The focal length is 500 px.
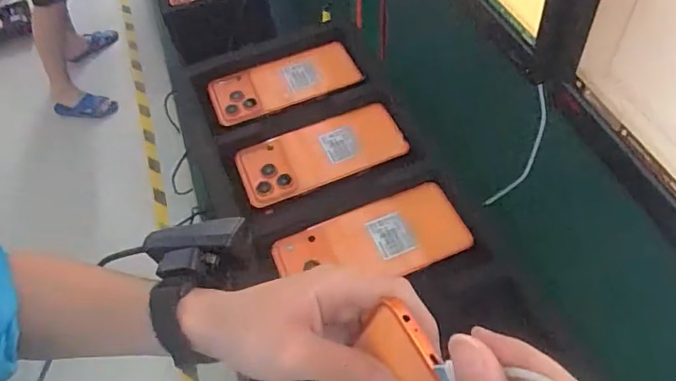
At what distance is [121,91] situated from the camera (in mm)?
2072

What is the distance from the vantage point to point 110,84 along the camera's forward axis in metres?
2.089

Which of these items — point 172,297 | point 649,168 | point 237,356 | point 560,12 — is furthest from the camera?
point 560,12

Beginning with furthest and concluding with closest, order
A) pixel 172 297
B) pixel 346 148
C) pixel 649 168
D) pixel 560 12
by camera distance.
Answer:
pixel 346 148, pixel 560 12, pixel 649 168, pixel 172 297

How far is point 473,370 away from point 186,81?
45.4 centimetres

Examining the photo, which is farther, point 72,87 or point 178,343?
point 72,87

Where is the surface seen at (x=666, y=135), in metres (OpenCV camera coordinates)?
(0.209, -0.035, 0.322)

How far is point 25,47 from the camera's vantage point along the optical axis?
2201 millimetres

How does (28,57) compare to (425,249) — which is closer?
(425,249)

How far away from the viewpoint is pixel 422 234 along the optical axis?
1.431ft

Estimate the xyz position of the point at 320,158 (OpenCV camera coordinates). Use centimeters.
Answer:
(-1.7, -3.2, 49.5)

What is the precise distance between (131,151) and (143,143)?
58mm

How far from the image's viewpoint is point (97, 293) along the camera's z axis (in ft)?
1.179

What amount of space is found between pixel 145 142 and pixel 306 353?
6.042 ft

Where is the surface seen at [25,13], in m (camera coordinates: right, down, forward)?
(-1.492, -0.844, 2.396)

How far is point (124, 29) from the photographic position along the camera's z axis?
230.9cm

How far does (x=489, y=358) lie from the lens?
0.190 meters

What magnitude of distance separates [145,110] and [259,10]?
4.014 feet

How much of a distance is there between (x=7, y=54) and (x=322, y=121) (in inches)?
86.09

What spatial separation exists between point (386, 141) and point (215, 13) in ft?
2.264

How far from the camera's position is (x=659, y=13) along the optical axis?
0.299m

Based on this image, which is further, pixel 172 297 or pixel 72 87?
pixel 72 87

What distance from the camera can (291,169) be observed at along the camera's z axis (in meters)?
0.491
